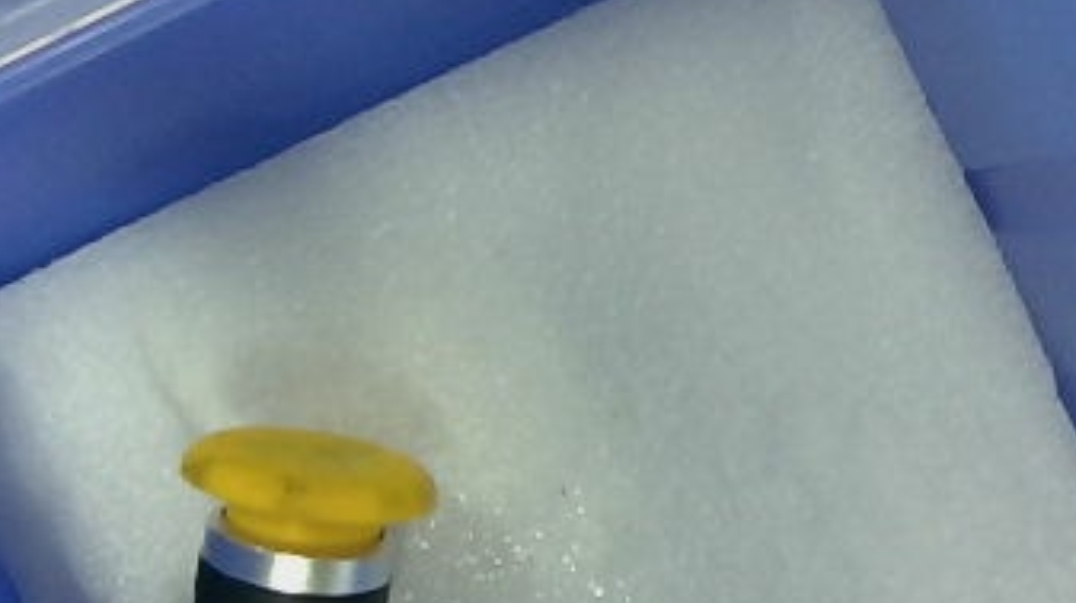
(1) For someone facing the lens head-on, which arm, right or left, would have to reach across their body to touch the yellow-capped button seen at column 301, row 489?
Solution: Left.
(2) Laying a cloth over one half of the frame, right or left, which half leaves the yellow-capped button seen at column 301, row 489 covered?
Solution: Left.
